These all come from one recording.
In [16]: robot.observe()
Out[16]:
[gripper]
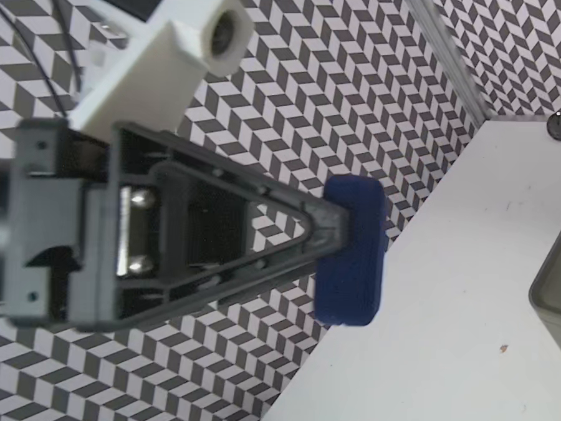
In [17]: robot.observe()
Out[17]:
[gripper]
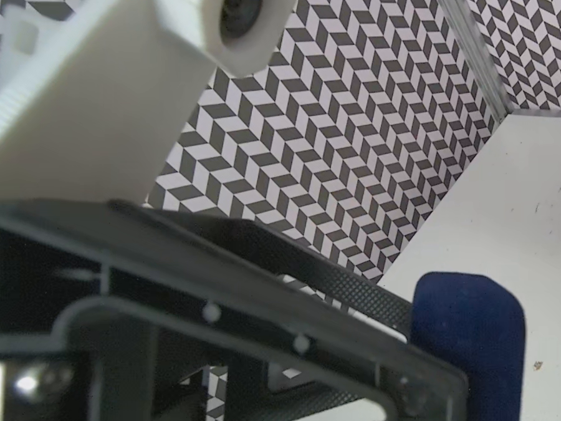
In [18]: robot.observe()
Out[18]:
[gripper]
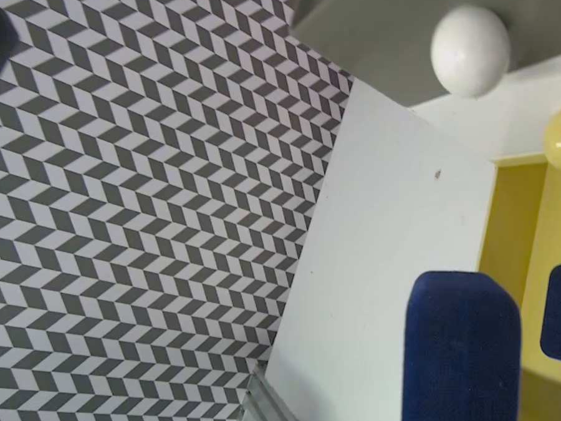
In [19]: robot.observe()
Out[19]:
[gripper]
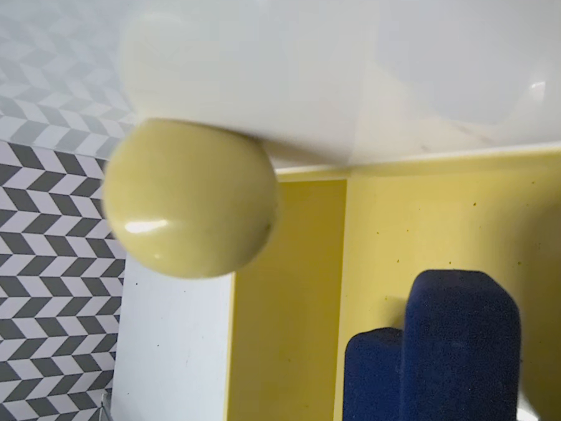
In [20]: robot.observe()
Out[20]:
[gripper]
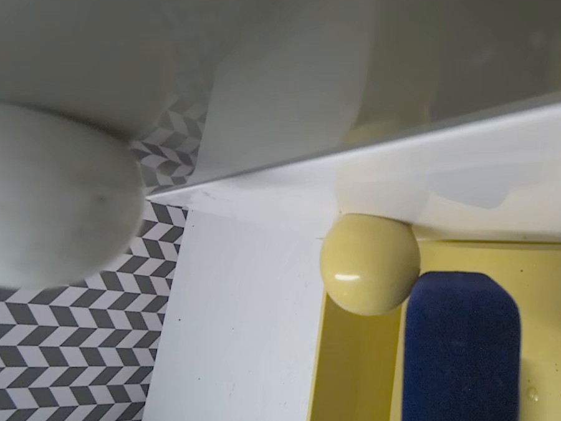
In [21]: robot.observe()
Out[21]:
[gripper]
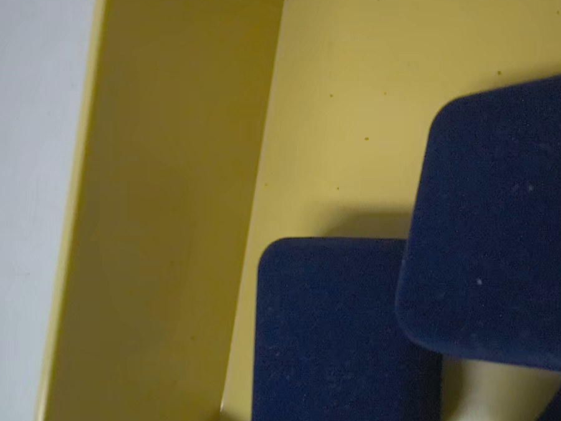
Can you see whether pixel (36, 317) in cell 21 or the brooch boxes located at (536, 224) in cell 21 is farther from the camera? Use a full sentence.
In terms of distance to the camera, between pixel (36, 317) in cell 21 and the brooch boxes located at (536, 224) in cell 21 the larger belongs to pixel (36, 317) in cell 21.

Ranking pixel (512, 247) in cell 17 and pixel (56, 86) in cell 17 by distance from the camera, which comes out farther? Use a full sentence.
Of the pair pixel (512, 247) in cell 17 and pixel (56, 86) in cell 17, the one farther out is pixel (512, 247) in cell 17.

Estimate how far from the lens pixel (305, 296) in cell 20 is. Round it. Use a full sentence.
The estimated depth of pixel (305, 296) in cell 20 from the camera is 0.34 meters.

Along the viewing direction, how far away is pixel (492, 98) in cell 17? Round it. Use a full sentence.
The photo places pixel (492, 98) in cell 17 at a depth of 0.70 meters.

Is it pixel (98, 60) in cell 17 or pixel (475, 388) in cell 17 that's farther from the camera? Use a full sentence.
Between pixel (98, 60) in cell 17 and pixel (475, 388) in cell 17, the object deeper in the scene is pixel (98, 60) in cell 17.

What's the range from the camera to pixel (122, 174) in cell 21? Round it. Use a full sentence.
From where the picture was taken, pixel (122, 174) in cell 21 is about 0.13 meters away.

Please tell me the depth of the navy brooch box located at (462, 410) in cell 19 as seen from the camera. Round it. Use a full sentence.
The navy brooch box located at (462, 410) in cell 19 lies at roughly 0.07 meters from the camera.

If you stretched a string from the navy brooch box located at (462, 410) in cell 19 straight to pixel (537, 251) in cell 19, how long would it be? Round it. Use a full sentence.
The estimated distance from pixel (537, 251) in cell 19 to the navy brooch box located at (462, 410) in cell 19 is 0.07 meters.

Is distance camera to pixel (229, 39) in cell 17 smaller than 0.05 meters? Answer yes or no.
no

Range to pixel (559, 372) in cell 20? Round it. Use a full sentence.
The range from the camera to pixel (559, 372) in cell 20 is 0.15 meters.

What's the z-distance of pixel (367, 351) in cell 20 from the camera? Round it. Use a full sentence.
Measured from the camera, pixel (367, 351) in cell 20 is 0.23 meters away.

